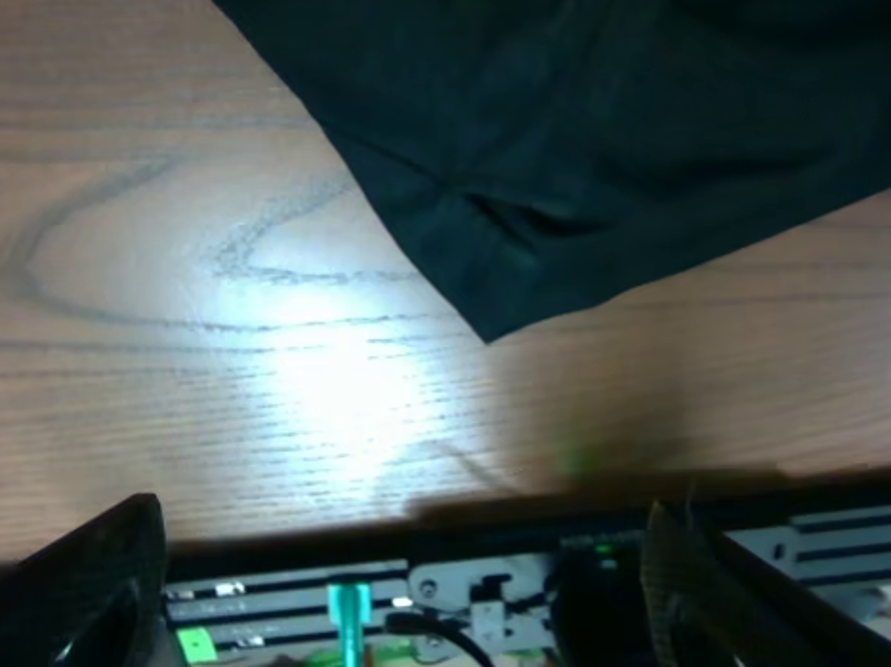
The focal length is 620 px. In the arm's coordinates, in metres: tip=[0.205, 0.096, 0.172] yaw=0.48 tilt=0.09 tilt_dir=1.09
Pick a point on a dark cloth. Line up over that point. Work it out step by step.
Dark cloth: pixel (590, 130)
Going straight down, the gripper lands at: (375, 243)
Offset right in the image ≈ 0.088 m
Offset up in the image ≈ 0.047 m
Image right, in the arm's axes = (cos(yaw), sin(yaw)) = (cos(0.48), sin(0.48)) = (0.887, 0.462)
Image up, in the arm's axes = (-sin(yaw), cos(yaw)) = (-0.462, 0.887)
Move = offset right × image right + offset up × image up = 0.088 × (0.887, 0.462) + 0.047 × (-0.462, 0.887) = (0.056, 0.082) m
Target = tip + move = (0.205, 0.096) + (0.056, 0.082) = (0.261, 0.178) m
Length of the move = √(0.056² + 0.082²) = 0.099 m
Already lined up (within 0.02 m)? 0.099 ≥ 0.02, so no
